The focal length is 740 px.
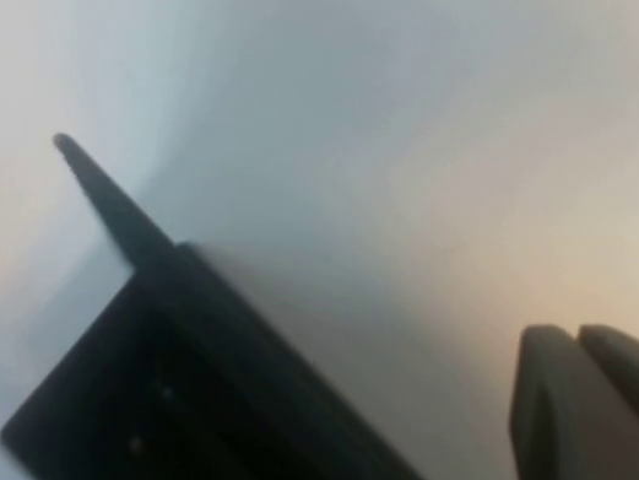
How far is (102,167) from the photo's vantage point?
9.48 inches

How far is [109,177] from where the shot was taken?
24.0 cm

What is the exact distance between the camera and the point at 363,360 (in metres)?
0.21

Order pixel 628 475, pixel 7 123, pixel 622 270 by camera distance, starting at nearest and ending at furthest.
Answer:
pixel 628 475 < pixel 622 270 < pixel 7 123

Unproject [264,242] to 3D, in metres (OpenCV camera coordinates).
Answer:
(-0.017, 0.001, 0.224)

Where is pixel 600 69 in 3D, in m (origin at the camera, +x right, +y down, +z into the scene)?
(0.070, -0.043, 0.191)

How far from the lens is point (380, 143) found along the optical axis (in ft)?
0.69

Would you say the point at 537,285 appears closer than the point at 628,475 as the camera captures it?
No

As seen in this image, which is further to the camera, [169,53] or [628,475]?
[169,53]

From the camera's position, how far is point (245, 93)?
0.22 meters

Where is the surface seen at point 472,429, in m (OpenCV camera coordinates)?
(0.042, 0.051, 0.204)

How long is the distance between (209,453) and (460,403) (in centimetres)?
6.9

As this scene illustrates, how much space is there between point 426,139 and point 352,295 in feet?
0.16

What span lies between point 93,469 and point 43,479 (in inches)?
0.58

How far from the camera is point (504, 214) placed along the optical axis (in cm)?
20.1

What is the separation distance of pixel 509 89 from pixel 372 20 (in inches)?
1.67

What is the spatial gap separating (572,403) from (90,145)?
19.0cm

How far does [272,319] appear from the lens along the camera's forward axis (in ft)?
0.73

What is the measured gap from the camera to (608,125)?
19.1 centimetres

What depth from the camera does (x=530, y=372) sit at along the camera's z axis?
0.11 meters

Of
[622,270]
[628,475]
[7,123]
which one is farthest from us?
[7,123]

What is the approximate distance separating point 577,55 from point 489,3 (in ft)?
0.09

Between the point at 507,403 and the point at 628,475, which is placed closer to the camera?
the point at 628,475
